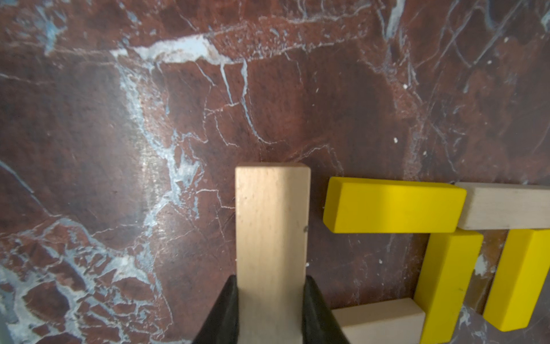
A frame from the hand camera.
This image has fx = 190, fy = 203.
**How wide is the yellow bar at (393, 205) from the gripper's point of view?**
3.2 cm

**What length does the yellow bar at (393, 205) have?**
9.4 cm

**closer one? the pale wood building block at (272, 238) / the pale bar at (378, 321)**
the pale wood building block

**Give the depth of the yellow bar at (393, 205) relative to the camera.**
12.0 cm

